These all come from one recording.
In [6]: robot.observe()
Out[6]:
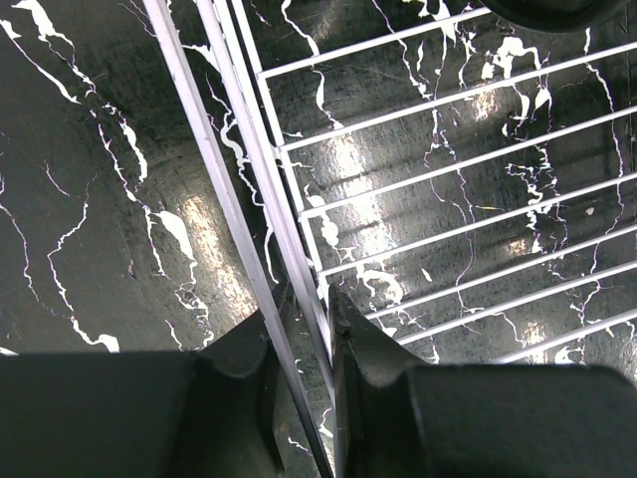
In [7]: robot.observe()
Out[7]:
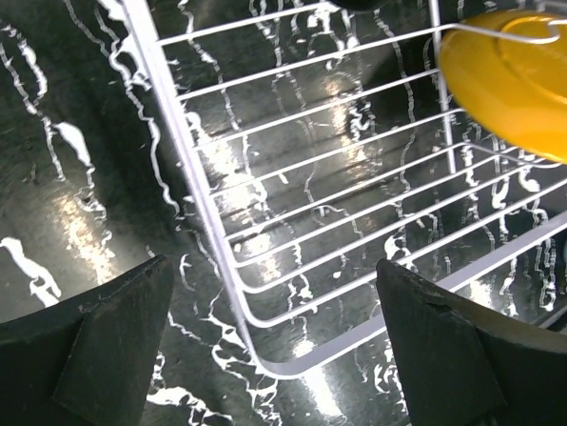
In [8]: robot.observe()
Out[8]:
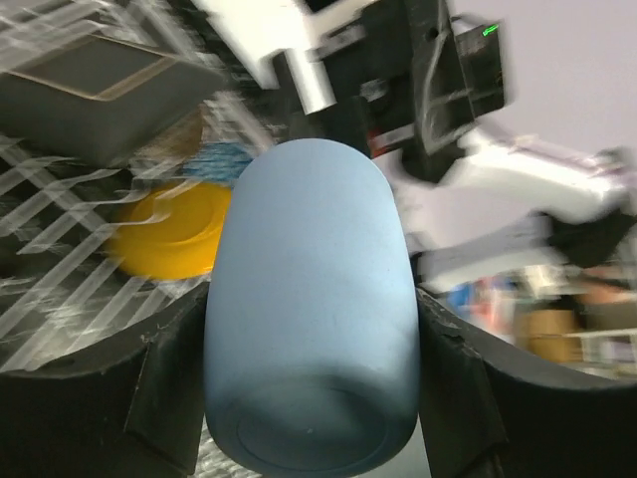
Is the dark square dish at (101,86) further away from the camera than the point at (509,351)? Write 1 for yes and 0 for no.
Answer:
1
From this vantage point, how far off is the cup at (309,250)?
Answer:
Its depth is about 10.7 centimeters.
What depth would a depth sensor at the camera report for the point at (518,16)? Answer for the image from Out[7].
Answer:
Somewhere near 26.0 centimeters.
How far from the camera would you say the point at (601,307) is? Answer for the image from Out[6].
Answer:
The depth is 24.3 centimeters.
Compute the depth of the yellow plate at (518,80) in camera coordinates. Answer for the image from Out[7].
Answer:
It's about 24.0 centimeters away.
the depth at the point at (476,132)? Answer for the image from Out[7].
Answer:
33.2 centimeters.
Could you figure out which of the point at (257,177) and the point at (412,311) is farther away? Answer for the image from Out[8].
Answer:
The farther one is the point at (257,177).
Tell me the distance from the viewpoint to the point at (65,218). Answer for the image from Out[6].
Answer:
Close to 17.7 centimeters.
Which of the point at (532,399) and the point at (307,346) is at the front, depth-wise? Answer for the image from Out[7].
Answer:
I'd say the point at (532,399).
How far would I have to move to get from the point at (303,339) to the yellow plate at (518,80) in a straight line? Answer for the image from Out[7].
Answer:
Roughly 24.4 centimeters in a straight line.
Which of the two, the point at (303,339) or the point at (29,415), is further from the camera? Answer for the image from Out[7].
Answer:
That would be the point at (303,339).
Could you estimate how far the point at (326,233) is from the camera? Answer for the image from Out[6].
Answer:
Estimated at 20.0 centimeters.
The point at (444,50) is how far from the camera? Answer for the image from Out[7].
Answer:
27.6 centimeters or so.
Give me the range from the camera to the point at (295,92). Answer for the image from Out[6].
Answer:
17.7 centimeters, roughly.
